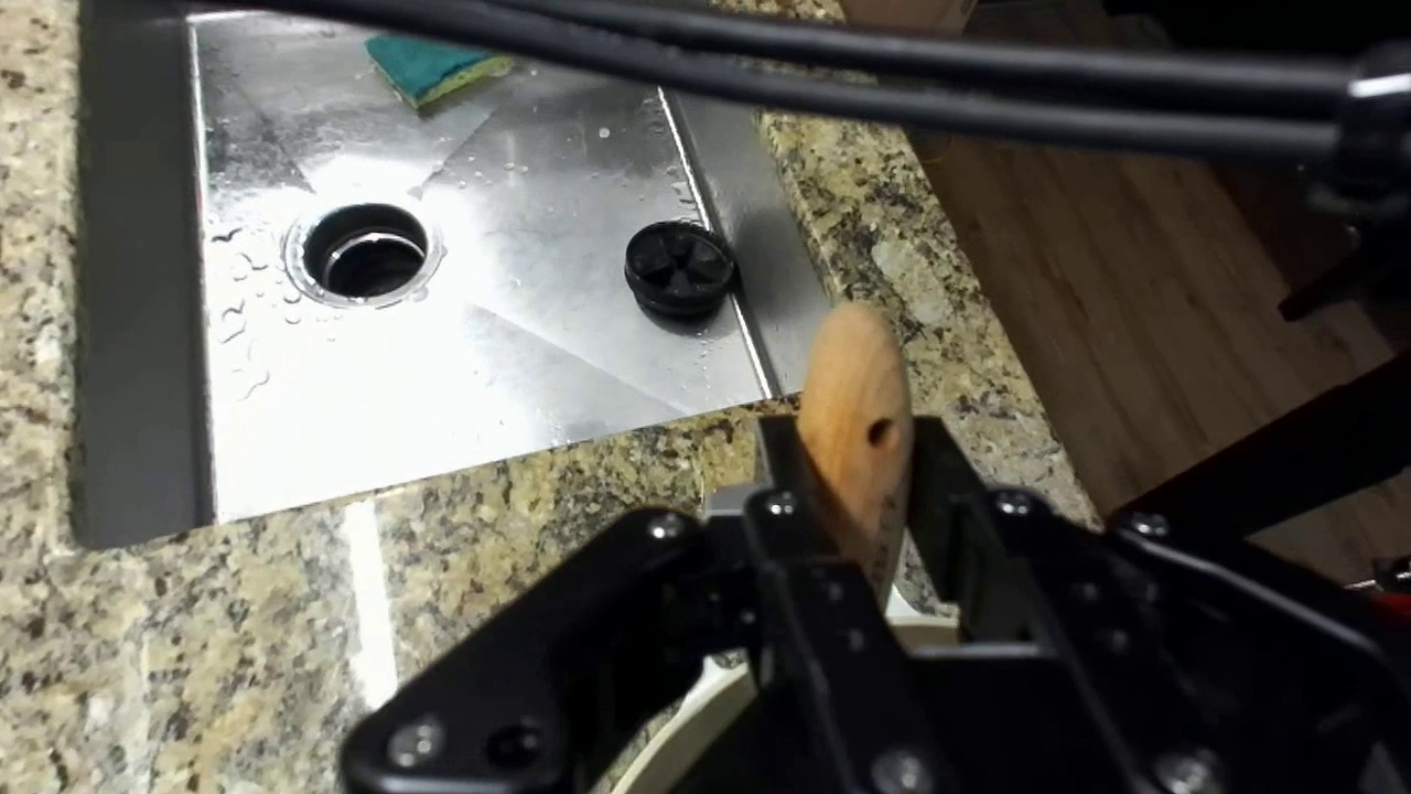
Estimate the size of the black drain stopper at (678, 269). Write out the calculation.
True size: about 8.2 cm
Opposite edges: (626, 256), (730, 282)
Size in pixels = sqrt((730 - 626)^2 + (282 - 256)^2) = 107 px
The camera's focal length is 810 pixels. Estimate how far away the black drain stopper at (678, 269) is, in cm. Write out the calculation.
Depth = focal length * true size / size in pixels = 810 * 8.2 / 107 = 62.1 cm
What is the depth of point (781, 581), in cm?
10.3
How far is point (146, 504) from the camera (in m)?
0.44
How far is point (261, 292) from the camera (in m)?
0.59
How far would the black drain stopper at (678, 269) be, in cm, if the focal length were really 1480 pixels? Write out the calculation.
Depth = focal length * true size / size in pixels = 1480 * 8.2 / 107 = 113.4 cm
